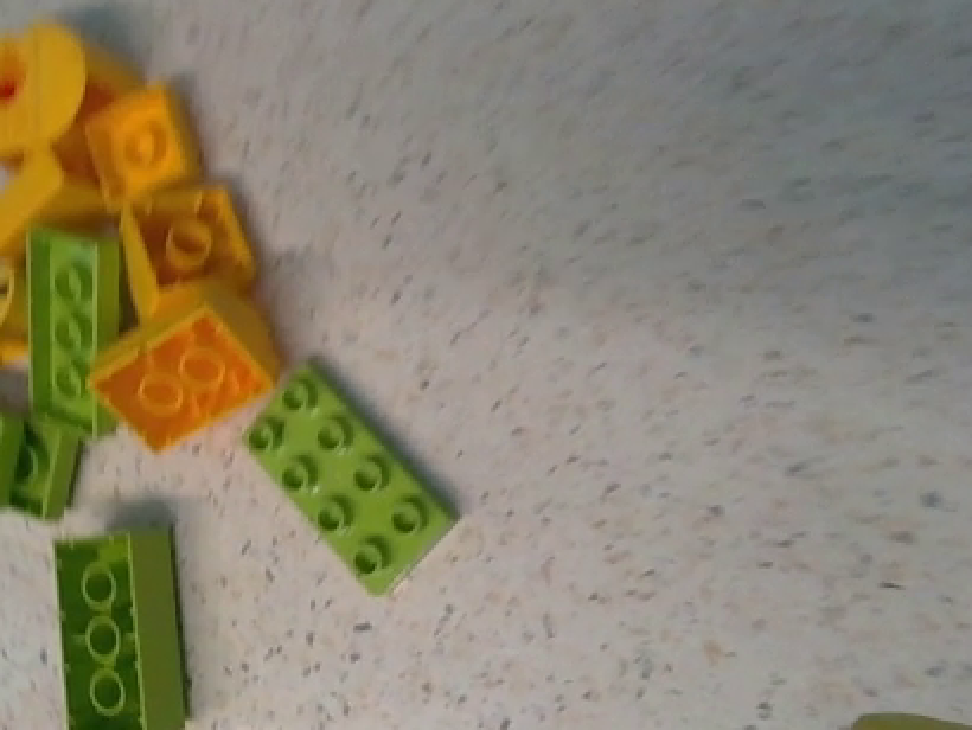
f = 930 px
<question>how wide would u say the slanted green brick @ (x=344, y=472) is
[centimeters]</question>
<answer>About 3 cm</answer>
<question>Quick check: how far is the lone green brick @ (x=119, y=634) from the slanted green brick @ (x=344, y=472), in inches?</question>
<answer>About 3 in</answer>
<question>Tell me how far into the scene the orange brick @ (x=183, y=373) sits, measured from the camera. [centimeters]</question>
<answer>About 27 cm</answer>
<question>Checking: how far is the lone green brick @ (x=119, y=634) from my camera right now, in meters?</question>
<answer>About 0.28 m</answer>
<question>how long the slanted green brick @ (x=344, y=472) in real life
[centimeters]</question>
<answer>About 6 cm</answer>
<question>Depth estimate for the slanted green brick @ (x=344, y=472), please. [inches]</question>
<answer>About 10 in</answer>
